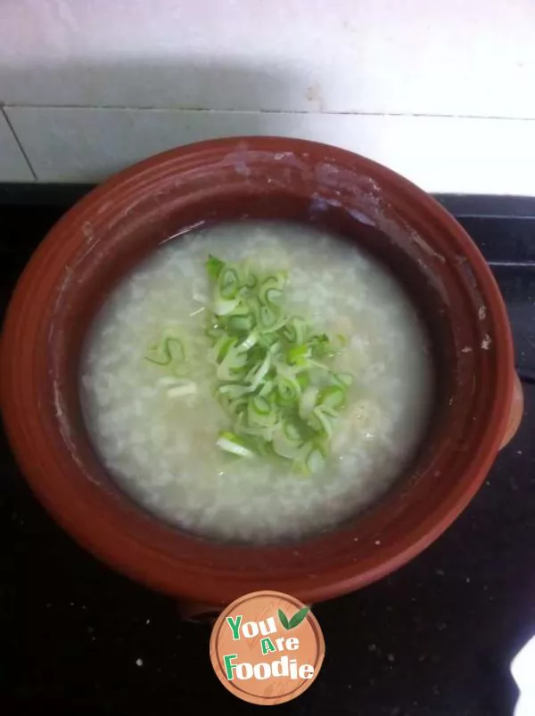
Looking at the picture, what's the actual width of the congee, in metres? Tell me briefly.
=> I'd put it at 0.163 metres.
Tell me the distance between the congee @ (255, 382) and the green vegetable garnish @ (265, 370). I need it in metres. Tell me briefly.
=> I get 0.007 metres.
